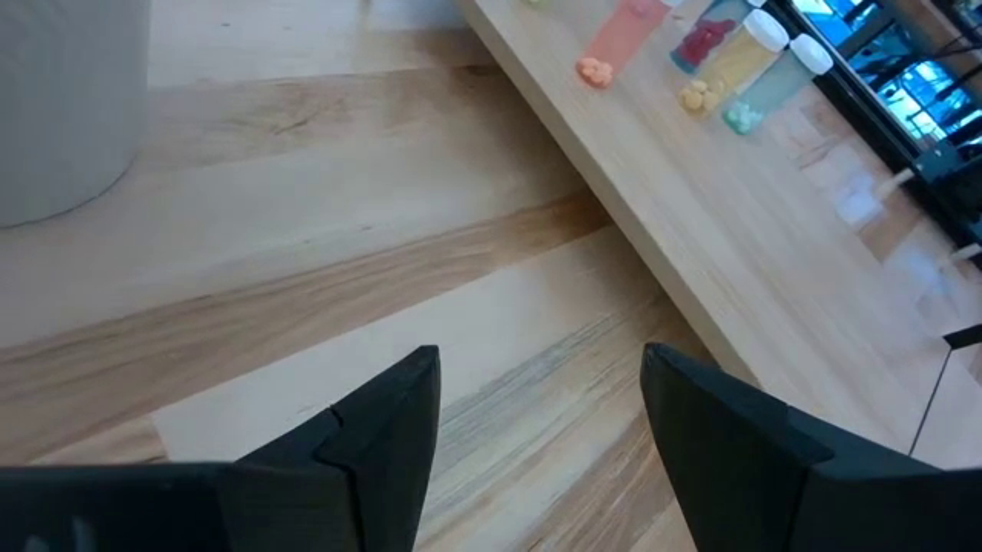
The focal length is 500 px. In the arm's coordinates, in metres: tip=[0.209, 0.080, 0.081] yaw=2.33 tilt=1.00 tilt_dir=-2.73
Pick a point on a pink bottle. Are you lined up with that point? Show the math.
Pink bottle: pixel (625, 36)
Spot straight below the gripper: (400, 458)
Offset right in the picture ≈ 0.073 m
Offset up in the picture ≈ 0.206 m
Picture right, in the arm's axes = (cos(yaw), sin(yaw)) = (cos(2.33), sin(2.33)) = (-0.688, 0.725)
Picture up, in the arm's axes = (-sin(yaw), cos(yaw)) = (-0.725, -0.688)
Move = offset right × picture right + offset up × picture up = 0.073 × (-0.688, 0.725) + 0.206 × (-0.725, -0.688) = (-0.200, -0.089) m
New position = tip + move = (0.209, 0.080) + (-0.200, -0.089) = (0.009, -0.009) m
Length of the move = √((-0.200)² + (-0.089)²) = 0.219 m
Lined up (within 0.02 m)? 0.219 ≥ 0.02, so no
